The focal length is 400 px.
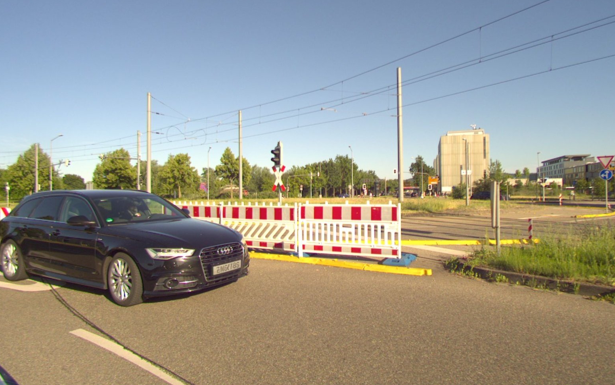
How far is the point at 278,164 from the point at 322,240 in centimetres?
987

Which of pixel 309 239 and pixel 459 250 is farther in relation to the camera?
pixel 309 239

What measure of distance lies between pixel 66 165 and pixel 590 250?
61657 millimetres

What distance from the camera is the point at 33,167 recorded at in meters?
68.1

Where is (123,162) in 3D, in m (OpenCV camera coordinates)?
(-31.45, -5.04, 68.27)

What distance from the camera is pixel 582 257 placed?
5649 millimetres

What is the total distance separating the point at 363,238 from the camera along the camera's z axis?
10.2 meters

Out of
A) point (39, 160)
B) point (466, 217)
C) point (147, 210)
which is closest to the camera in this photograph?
point (147, 210)

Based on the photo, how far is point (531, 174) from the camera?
64.6 m

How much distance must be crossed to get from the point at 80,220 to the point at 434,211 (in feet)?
56.6

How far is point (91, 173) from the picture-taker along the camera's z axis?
7399 centimetres

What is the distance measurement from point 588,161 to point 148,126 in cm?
3023

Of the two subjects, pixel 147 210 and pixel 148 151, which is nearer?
pixel 147 210

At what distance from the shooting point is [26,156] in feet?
216

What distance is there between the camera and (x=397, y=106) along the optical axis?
80.5 ft

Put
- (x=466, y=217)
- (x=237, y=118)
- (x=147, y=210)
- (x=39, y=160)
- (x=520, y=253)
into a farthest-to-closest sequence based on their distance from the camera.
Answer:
(x=39, y=160)
(x=237, y=118)
(x=466, y=217)
(x=147, y=210)
(x=520, y=253)

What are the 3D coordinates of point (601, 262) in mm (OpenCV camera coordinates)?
(3989, 915, 5304)

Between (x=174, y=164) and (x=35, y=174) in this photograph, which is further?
(x=174, y=164)

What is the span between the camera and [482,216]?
677 inches

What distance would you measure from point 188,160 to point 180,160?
1.99 meters

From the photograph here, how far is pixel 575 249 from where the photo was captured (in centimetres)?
627

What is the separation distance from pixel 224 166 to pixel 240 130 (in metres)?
41.8

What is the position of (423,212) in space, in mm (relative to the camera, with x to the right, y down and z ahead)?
(5858, 973, 19859)
